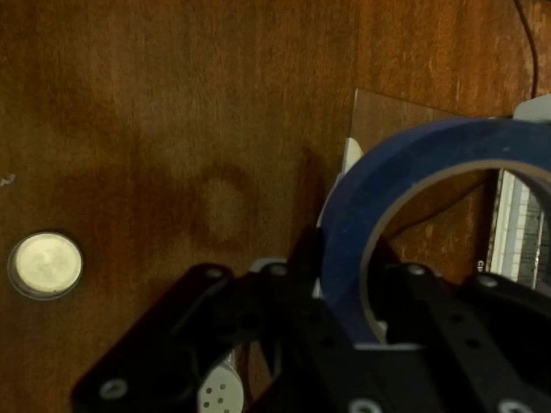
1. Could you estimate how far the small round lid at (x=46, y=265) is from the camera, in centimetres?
27.1 cm, roughly.
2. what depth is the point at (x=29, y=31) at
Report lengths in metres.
Roughly 0.262 m from the viewpoint.
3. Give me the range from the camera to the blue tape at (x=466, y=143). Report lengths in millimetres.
Maybe 131 mm.
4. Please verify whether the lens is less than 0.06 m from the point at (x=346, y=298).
No.
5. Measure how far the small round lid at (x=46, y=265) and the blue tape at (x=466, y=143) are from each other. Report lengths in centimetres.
They're about 25.8 cm apart.
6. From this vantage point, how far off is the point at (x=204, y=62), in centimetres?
30.4 cm.
